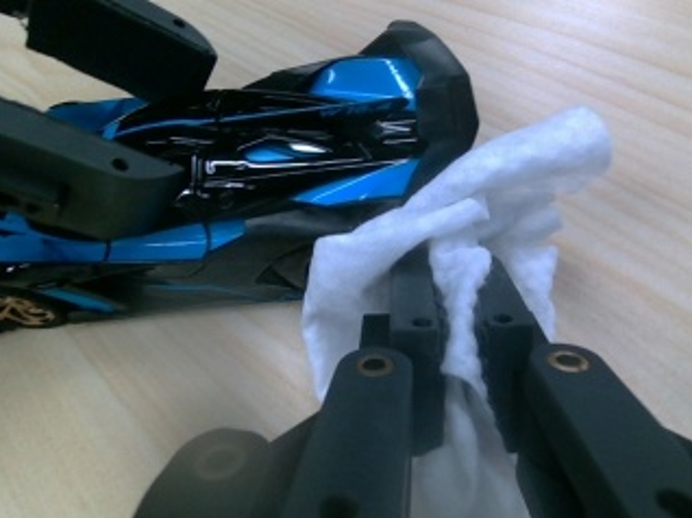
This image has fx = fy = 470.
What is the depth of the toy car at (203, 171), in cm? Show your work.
Actual span: about 5.2 cm
Edge pixels: (193, 92), (220, 301)
Span in pixels = sqrt((220 - 193)^2 + (301 - 92)^2) = 211 px
Distance from the camera = focal length * actual span / span in pixels = 470 * 5.2 / 211 = 11.6 cm
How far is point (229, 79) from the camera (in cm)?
17.5
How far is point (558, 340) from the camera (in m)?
0.106
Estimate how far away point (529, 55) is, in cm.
16.2
